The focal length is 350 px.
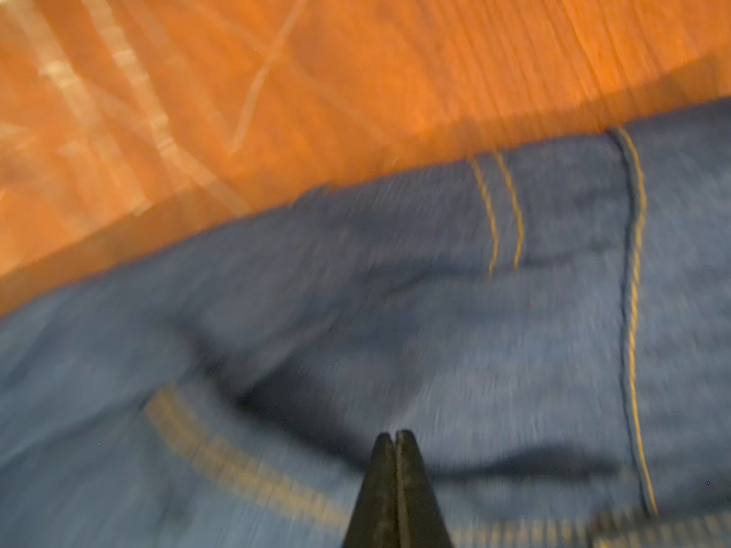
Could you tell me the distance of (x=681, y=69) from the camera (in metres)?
0.092

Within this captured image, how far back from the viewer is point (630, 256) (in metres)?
0.090

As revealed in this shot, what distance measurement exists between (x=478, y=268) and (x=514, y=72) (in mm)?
53

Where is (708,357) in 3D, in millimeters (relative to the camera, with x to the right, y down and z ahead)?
(100, 23, 96)

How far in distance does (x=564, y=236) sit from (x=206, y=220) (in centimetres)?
9.9

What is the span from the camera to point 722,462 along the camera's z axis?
99 mm

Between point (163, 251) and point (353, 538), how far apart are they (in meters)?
0.079

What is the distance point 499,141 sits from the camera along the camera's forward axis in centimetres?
9.7

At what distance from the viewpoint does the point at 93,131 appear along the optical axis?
9.8cm

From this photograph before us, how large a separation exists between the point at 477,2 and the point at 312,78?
0.049 meters

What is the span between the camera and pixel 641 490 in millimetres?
101

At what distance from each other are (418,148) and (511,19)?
4.2cm

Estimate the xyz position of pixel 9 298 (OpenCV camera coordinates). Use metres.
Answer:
(-0.098, 0.006, 0.108)

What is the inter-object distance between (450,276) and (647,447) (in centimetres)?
7.7

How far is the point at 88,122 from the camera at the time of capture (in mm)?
97

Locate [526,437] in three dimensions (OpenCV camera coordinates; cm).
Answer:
(4.8, 4.5, 10.3)

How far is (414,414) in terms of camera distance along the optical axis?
0.331 feet

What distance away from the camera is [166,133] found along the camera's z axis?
98 mm
